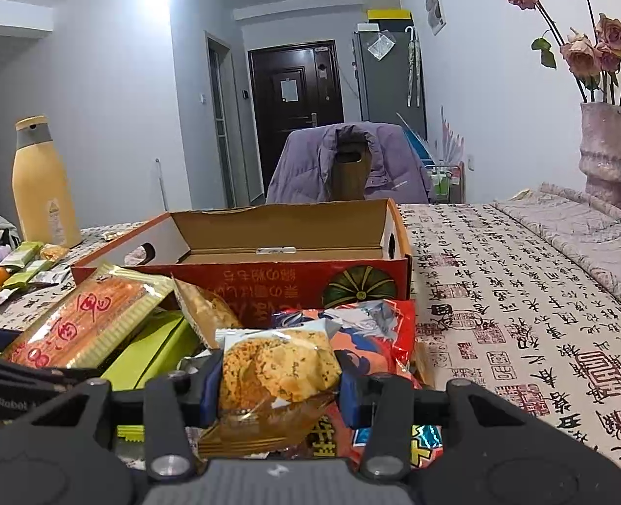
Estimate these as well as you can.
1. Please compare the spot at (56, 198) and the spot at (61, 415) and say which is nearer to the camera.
the spot at (61, 415)
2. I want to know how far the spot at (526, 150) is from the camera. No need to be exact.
about 1139 mm
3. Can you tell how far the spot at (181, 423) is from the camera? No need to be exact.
about 67 mm
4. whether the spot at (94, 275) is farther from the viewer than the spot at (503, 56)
no
